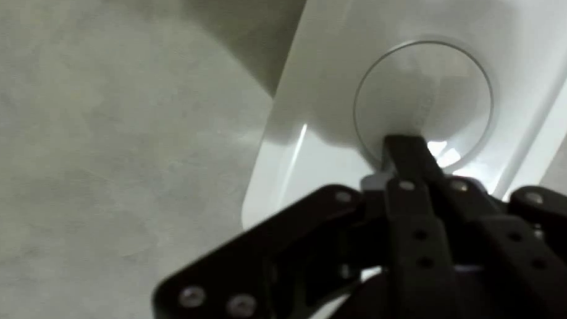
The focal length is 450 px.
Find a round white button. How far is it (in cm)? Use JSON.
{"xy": [424, 92], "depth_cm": 18.0}
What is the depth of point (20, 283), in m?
0.380
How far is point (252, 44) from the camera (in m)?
0.318
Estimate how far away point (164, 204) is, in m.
0.357
